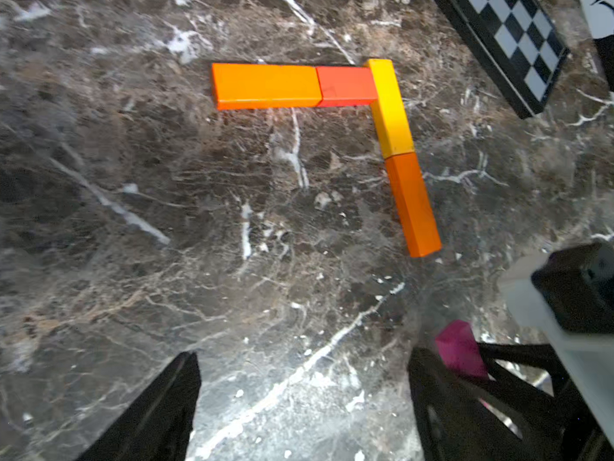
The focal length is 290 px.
| the shorter red-orange bar at (348,87) vertical misalignment, end effector frame | 5.1 centimetres up |
| distance, fingertips to the yellow block at (386,109) | 23.9 centimetres |
| the shorter red-orange bar at (348,87) lateral position vs fingertips | 4.5 centimetres to the right |
| the long orange bar at (250,86) left or right of hand | left |
